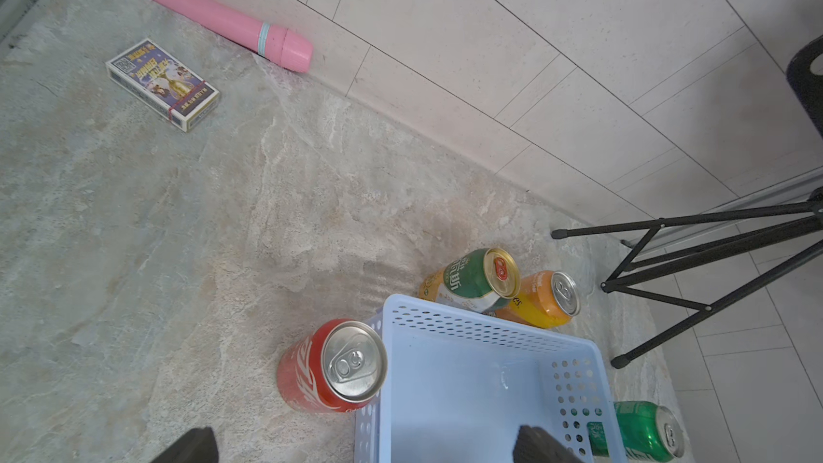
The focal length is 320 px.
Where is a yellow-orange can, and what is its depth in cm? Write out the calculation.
Pixel: (546, 303)
Endpoints: (533, 325), (546, 270)
Span in the image = sqrt((546 - 533)^2 + (325 - 270)^2) = 57 px
Real span: about 6.4 cm
Depth = focal length * real span / span in the image = 320 * 6.4 / 57 = 35.9 cm
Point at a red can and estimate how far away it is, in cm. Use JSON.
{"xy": [334, 365], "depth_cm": 22.4}
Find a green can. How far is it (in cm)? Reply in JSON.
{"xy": [652, 434], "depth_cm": 37.9}
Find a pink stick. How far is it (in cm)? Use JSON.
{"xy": [272, 41], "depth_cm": 41.6}
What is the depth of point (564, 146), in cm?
57.4
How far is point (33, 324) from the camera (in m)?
0.241
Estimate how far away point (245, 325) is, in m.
0.310
